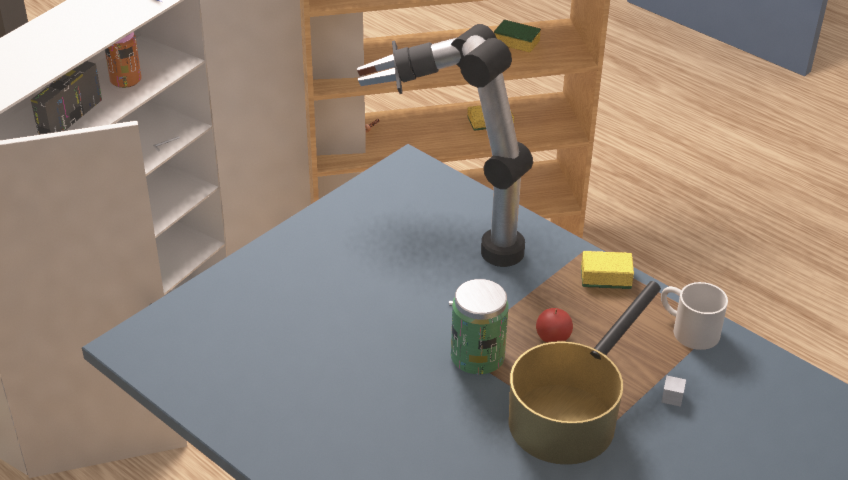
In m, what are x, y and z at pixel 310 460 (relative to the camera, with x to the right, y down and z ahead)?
(-0.171, 0.332, 1.972)

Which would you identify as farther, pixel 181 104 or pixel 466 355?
pixel 181 104

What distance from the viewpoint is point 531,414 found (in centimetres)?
192.9

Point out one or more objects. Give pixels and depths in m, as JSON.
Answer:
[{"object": "mug", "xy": [697, 314], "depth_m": 2.118}, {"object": "pot", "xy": [570, 394], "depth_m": 2.077}]

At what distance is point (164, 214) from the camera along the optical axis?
10.296 ft

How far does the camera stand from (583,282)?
7.457ft

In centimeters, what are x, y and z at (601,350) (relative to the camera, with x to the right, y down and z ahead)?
(27.5, 17.1, 202.6)

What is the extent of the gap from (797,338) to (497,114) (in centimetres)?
155.2

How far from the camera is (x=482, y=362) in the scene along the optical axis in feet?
6.855

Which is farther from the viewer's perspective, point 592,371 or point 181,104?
point 181,104

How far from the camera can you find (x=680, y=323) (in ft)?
7.078

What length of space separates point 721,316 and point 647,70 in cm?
233.3

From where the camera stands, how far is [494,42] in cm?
212.1

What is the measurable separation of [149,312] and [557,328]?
68.8cm

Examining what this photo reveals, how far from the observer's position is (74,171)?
250.3cm

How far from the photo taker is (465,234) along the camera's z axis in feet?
7.833

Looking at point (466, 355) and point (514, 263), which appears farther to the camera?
point (514, 263)

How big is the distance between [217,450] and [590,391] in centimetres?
59.0
